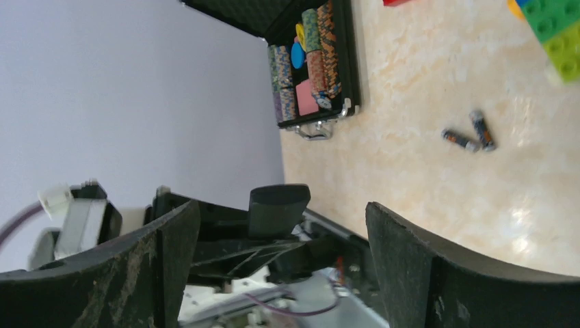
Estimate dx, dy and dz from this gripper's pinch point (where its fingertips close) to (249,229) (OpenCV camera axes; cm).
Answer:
(-2.7, 2.8, 7.7)

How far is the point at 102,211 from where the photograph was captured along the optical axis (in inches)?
8.01

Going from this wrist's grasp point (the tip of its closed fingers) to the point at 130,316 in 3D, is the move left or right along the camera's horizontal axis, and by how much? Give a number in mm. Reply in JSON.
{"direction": "left", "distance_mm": 41}

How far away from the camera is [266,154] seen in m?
0.86

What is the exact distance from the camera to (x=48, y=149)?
654mm

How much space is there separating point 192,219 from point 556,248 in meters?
0.30

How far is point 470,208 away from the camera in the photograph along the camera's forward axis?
0.32 m

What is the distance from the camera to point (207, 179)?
802 mm

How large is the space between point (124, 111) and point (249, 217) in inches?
25.44

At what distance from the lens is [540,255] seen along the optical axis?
264 millimetres

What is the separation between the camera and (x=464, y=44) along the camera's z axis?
0.30 meters

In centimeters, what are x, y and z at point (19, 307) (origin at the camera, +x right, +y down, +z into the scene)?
(-4.6, 2.4, 5.0)

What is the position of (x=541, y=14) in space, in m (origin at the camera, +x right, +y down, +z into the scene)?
(0.170, -0.103, 0.198)

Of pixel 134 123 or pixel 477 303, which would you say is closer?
pixel 477 303

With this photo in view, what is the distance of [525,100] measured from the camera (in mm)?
256

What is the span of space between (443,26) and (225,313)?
0.70m

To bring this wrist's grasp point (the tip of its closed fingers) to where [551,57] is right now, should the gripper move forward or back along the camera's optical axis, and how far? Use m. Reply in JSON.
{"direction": "forward", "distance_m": 0.049}

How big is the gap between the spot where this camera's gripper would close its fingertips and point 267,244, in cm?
10.3

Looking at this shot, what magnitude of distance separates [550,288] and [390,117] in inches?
15.45

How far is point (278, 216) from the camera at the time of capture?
194mm

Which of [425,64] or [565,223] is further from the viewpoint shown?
[425,64]

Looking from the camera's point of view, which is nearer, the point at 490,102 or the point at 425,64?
the point at 490,102

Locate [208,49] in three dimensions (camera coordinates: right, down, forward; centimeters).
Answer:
(-21.2, -30.4, 76.9)

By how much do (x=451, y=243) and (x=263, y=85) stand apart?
2.610 ft

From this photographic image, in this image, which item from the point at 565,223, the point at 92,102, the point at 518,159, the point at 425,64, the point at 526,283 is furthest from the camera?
the point at 92,102

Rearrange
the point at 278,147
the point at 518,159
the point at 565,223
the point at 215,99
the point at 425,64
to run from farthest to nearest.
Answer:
the point at 278,147 > the point at 215,99 > the point at 425,64 > the point at 518,159 > the point at 565,223

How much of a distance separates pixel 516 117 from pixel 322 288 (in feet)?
1.85
